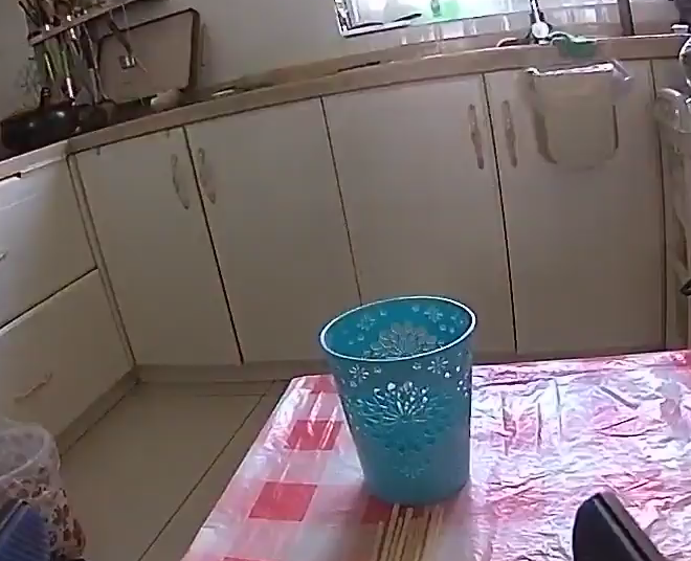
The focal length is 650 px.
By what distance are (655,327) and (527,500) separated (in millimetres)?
1052

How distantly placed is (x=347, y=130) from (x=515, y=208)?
0.418 metres

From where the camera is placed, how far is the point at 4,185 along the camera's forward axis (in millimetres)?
1421

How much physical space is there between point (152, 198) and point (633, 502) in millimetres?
1435

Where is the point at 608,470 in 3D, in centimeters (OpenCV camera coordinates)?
(24.7, 17.2, 54.6)

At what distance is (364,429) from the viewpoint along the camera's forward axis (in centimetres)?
54.3

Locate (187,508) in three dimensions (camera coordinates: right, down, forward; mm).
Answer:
(-337, 487, 1296)

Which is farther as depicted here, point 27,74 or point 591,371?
point 27,74

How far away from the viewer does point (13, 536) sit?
9.3 centimetres

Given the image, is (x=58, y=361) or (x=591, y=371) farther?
(x=58, y=361)

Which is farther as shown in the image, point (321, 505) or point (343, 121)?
point (343, 121)

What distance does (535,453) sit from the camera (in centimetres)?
59.4

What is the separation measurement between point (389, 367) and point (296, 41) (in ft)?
5.435

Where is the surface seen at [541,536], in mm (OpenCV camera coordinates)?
(165, 208, 486)

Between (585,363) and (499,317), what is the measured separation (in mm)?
784

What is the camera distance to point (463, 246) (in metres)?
1.470

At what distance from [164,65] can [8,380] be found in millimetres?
1119

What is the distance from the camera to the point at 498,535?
500 mm

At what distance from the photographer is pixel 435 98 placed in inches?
53.79

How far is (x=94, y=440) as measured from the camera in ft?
5.379

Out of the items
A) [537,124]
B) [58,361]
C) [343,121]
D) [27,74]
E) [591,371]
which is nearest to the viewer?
[591,371]

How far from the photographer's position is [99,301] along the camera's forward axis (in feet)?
5.756

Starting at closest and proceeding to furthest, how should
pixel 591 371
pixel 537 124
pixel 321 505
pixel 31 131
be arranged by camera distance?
pixel 321 505, pixel 591 371, pixel 537 124, pixel 31 131
